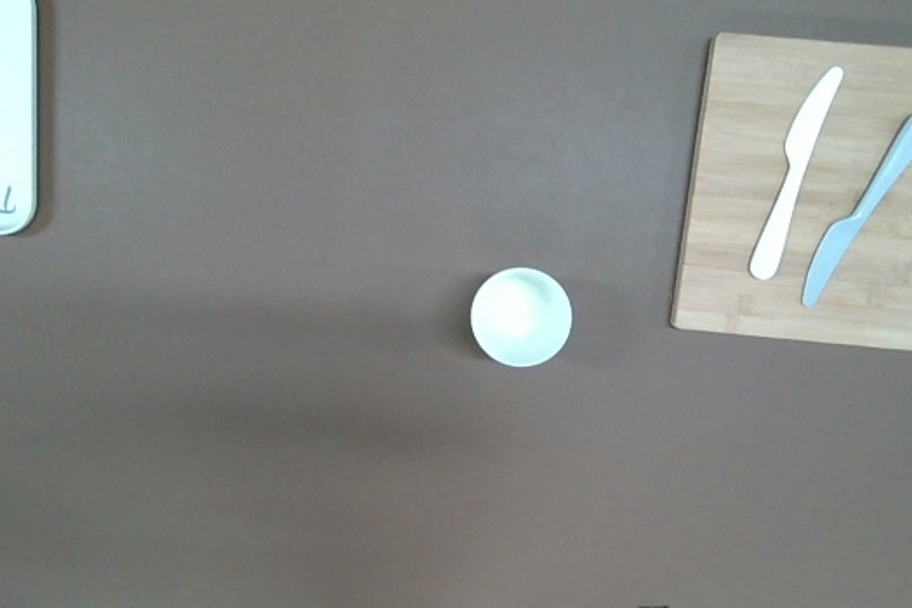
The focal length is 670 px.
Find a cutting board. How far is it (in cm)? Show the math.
Location: (902, 292)
Edge pixels: (853, 344), (877, 46)
Size in pixels = √((877 − 853)² + (344 − 46)²) = 299 px
Real size ≈ 24.1 cm
Depth = focal length × real size / size in pixels = 670 × 24.1 / 299 = 54.0 cm
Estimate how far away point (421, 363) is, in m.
0.61
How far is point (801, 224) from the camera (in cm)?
56.0
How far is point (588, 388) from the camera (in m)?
0.61
